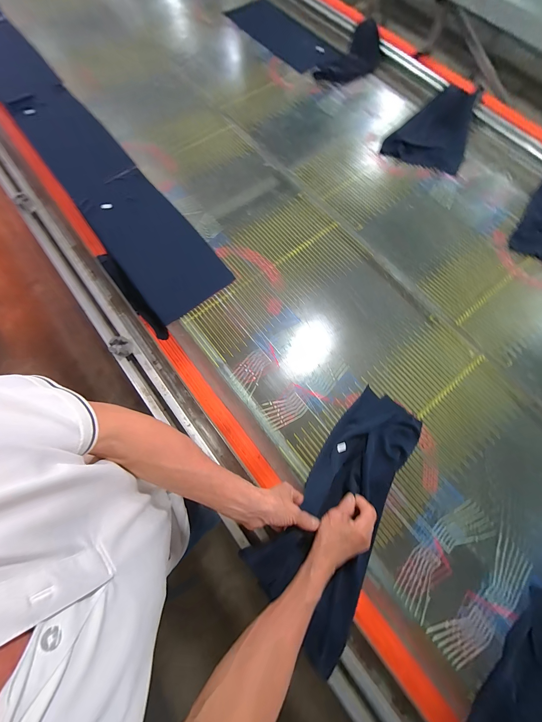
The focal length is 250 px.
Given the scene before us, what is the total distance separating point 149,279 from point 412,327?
2.797 ft

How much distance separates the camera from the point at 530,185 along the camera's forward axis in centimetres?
75.9

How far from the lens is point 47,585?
0.171 metres

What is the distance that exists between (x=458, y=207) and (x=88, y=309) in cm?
102.4

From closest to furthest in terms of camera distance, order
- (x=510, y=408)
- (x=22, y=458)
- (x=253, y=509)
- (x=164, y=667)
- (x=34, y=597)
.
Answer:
(x=34, y=597) → (x=22, y=458) → (x=253, y=509) → (x=510, y=408) → (x=164, y=667)

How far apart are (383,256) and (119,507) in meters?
0.750

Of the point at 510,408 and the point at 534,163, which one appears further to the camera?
the point at 534,163

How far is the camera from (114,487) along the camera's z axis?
28.8cm

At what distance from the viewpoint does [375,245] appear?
0.679 m

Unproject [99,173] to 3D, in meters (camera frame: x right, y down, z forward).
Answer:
(-0.609, -0.667, 0.896)

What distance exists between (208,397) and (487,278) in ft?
2.773

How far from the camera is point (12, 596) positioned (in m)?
0.153

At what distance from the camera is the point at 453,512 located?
491 millimetres

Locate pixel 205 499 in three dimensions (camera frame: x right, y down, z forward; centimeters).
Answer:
(-9.2, 19.6, 35.6)

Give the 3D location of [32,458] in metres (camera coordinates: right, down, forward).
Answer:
(-0.190, 0.078, 0.202)

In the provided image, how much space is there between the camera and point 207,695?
0.288 meters

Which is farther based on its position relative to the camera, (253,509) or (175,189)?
(175,189)

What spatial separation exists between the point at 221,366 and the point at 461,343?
0.563 meters

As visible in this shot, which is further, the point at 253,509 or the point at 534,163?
the point at 534,163

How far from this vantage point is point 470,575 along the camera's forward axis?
46.0 centimetres

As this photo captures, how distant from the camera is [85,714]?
16.3 centimetres

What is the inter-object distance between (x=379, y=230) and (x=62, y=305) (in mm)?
1769

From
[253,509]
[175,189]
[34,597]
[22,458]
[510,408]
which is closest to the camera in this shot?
[34,597]
